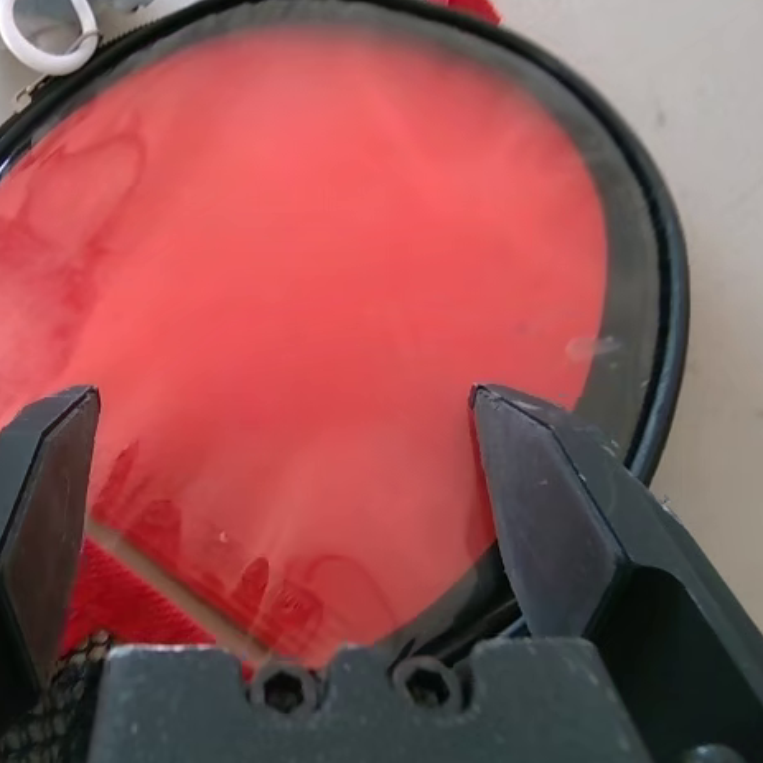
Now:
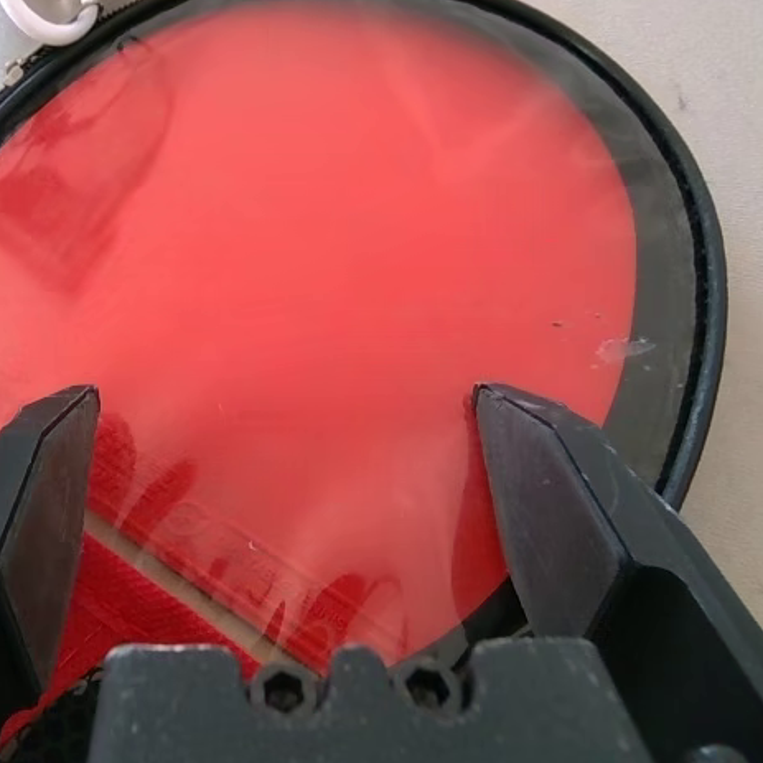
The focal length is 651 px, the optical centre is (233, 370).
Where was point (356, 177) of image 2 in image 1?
[308, 217]
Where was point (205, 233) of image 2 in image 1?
[166, 269]
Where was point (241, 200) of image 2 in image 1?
[201, 238]
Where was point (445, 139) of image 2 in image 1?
[394, 181]
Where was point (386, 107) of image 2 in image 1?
[340, 152]
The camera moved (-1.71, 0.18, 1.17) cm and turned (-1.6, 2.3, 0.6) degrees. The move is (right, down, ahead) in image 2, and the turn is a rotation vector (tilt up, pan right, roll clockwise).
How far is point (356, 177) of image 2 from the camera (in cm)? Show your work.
Match in image 1: (308, 217)
Lens distortion: small
With the camera's turn undone = (308, 217) rotated by (1.6, -2.3, -0.6) degrees = (280, 198)
Shift in x = 280 - 356 = -76 px
Pixels from centre = 280 - 233 = 47 px
Depth = (focal length × move right - pixels from centre × move ahead) / shift = (651 × (-1.71) - 47 × 1.17) / (-76) = (-1113.21 - 54.99) / (-76) = -1168.2 / (-76) = 15.4 cm
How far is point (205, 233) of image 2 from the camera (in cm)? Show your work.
Match in image 1: (166, 269)
Lens distortion: small
With the camera's turn undone = (166, 269) rotated by (1.6, -2.3, -0.6) degrees = (138, 251)
Shift in x = 138 - 205 = -67 px
Pixels from centre = 138 - 233 = -95 px
Depth = (focal length × move right - pixels from centre × move ahead) / shift = (651 × (-1.71) - (-95) × 1.17) / (-67) = (-1113.21 - (-111.15)) / (-67) = -1002.06 / (-67) = 15.0 cm
